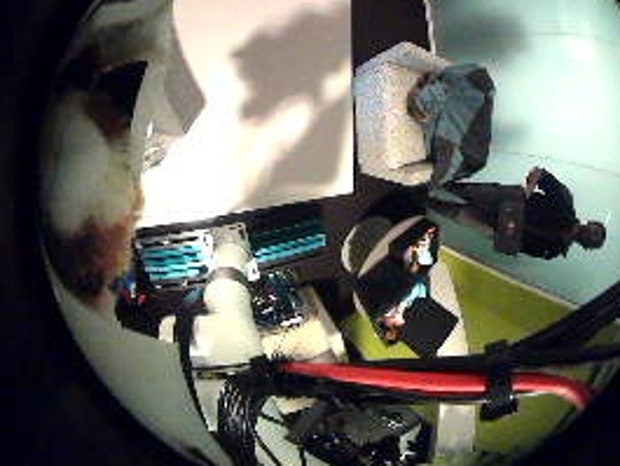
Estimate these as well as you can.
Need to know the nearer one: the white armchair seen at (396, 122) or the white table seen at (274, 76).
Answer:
The white table.
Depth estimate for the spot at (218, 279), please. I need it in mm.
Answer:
Approximately 346 mm.
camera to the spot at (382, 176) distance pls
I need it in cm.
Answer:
Approximately 100.1 cm.
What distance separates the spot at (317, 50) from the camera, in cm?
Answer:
Approximately 28.7 cm.
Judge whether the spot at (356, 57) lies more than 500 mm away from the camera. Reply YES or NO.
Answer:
YES.
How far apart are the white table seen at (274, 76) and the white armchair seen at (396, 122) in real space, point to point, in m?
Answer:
Approximately 0.772 m.
